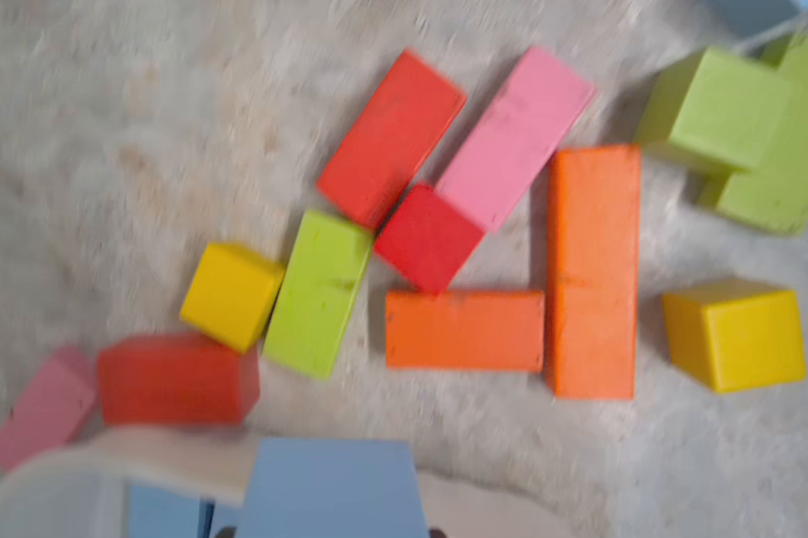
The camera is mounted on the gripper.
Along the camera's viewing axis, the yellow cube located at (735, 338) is 0.172 meters out.
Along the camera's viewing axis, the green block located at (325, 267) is 0.201 meters out.
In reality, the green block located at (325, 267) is 0.029 meters wide.
